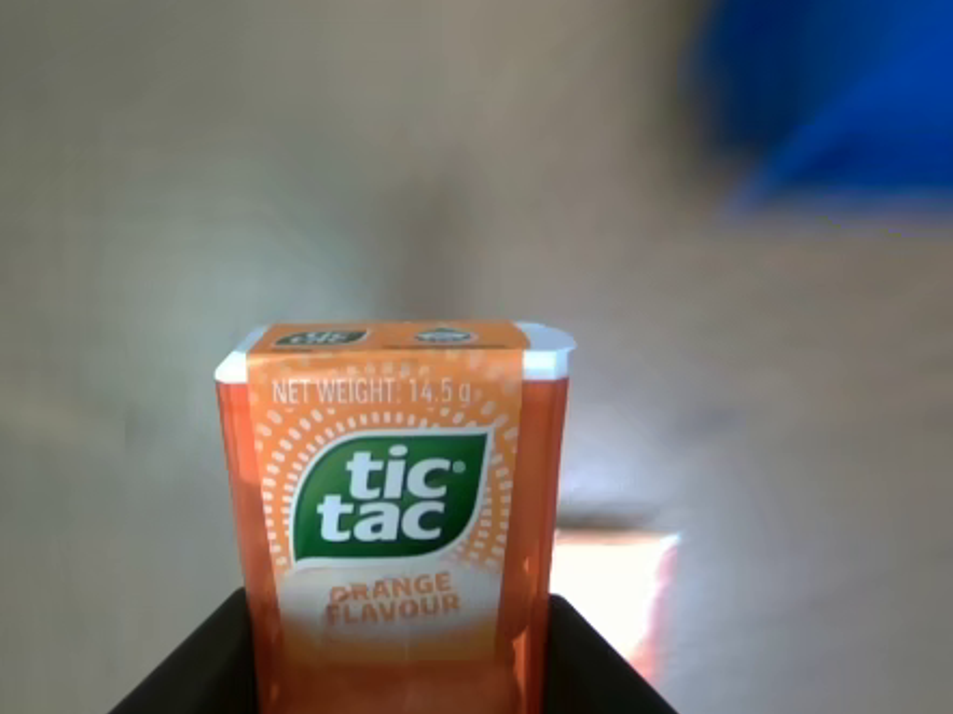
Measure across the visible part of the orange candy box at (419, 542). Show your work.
Physical size ≈ 3.4 cm
Endpoints: (240, 542), (550, 542)
Size in the image = 550 − 240 = 310 px
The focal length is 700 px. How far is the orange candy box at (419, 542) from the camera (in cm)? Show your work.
Depth = focal length × physical size ÷ size in the image = 700 × 3.4 ÷ 310 = 7.7 cm
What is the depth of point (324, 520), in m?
0.073
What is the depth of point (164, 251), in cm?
19.7
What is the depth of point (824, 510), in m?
0.201
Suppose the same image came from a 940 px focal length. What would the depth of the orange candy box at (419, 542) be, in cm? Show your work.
Depth = focal length × physical size ÷ size in the image = 940 × 3.4 ÷ 310 = 10.3 cm
